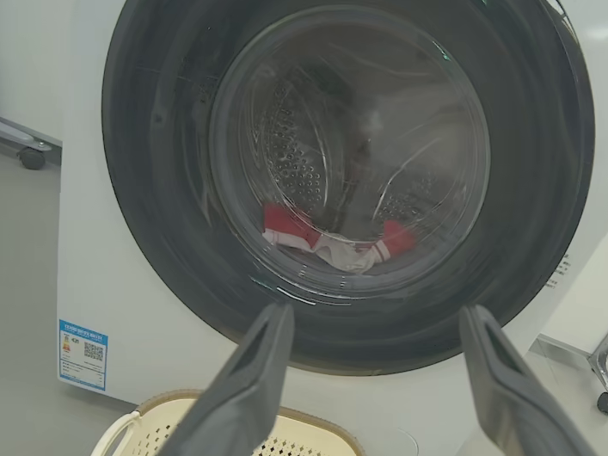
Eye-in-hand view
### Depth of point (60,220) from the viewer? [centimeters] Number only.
53.6

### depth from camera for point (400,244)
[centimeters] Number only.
51.6

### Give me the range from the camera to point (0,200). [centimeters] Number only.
106.6

